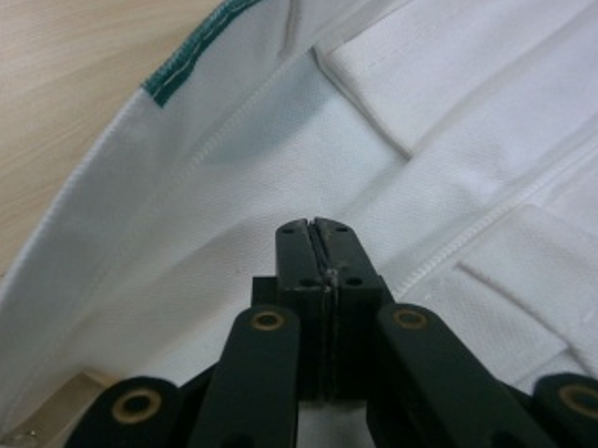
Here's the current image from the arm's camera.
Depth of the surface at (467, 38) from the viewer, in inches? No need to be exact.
About 9 in
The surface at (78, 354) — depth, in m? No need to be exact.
About 0.15 m
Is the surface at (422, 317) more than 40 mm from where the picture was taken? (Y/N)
Y
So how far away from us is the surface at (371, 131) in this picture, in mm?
About 215 mm
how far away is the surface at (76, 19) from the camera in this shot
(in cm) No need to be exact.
About 24 cm
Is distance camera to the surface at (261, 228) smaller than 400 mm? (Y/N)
Y
